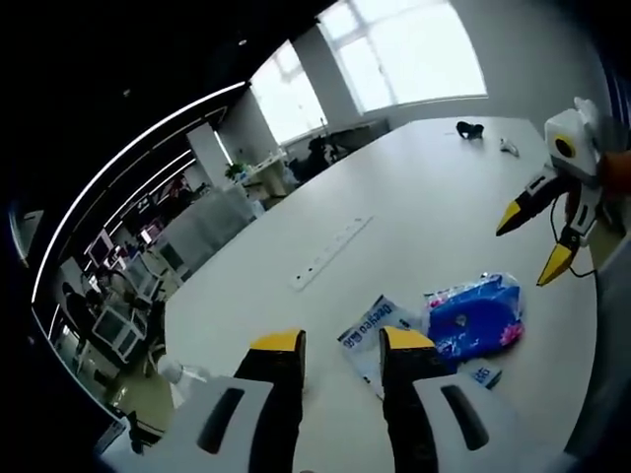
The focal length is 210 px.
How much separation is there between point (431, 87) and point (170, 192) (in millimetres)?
6154

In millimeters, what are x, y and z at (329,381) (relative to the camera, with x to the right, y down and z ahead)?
(-9, 200, 254)

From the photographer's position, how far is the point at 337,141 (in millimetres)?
2682

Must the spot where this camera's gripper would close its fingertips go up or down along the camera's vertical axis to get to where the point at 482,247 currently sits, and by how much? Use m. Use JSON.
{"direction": "up", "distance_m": 0.042}

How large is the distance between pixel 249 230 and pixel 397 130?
1.377 m

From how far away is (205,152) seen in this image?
430.7 cm

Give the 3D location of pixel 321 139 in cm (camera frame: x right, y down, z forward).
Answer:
(-18.3, -132.2, 243.2)

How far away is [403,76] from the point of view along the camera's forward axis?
5.694ft

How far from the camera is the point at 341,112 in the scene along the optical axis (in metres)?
2.585

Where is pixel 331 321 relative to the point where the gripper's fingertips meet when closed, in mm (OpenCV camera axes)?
(-5, 86, 220)

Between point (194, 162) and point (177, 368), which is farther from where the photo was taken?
point (194, 162)

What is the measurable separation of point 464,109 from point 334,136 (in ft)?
5.753

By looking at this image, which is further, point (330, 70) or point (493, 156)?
point (330, 70)

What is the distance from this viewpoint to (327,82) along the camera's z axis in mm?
2324

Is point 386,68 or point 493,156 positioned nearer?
point 493,156

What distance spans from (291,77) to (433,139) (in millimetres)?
3082

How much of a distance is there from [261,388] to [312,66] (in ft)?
11.277

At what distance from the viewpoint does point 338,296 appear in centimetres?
38.7

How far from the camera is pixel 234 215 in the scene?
43.57 inches

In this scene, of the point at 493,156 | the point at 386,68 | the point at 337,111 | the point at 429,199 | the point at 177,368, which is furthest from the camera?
the point at 337,111

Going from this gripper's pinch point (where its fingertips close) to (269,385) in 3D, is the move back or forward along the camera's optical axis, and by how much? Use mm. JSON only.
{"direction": "back", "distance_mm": 69}

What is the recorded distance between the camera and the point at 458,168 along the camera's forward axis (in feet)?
1.969

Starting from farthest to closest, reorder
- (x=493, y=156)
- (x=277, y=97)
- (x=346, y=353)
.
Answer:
(x=277, y=97), (x=493, y=156), (x=346, y=353)

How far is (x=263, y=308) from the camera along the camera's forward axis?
434mm

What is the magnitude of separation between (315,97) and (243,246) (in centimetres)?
293.0

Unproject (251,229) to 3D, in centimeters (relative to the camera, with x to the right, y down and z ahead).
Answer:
(-37.5, -6.2, 87.6)

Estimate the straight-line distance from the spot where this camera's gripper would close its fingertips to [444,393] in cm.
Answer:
8.3
